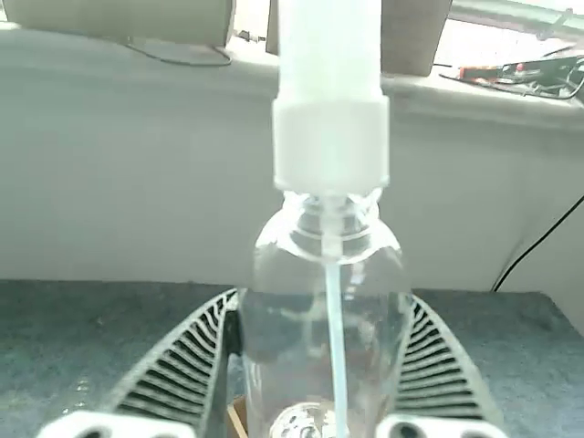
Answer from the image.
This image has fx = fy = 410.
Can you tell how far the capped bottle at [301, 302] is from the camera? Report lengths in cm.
9.6 cm
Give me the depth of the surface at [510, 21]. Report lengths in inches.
27.6 in
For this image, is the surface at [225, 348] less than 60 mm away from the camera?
No
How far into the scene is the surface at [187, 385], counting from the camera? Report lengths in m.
0.087 m
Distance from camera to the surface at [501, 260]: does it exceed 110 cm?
No
